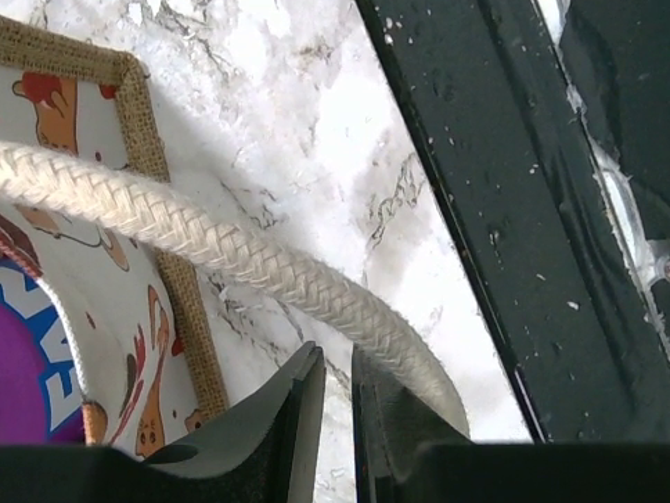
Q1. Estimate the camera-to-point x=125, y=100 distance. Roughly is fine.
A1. approximately 9 in

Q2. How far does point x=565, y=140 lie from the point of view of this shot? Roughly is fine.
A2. approximately 9 in

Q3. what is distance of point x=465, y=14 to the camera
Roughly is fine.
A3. approximately 9 in

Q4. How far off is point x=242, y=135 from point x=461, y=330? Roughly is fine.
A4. approximately 5 in

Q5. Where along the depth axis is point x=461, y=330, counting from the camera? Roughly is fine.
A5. approximately 9 in

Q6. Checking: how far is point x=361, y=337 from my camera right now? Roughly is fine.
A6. approximately 4 in

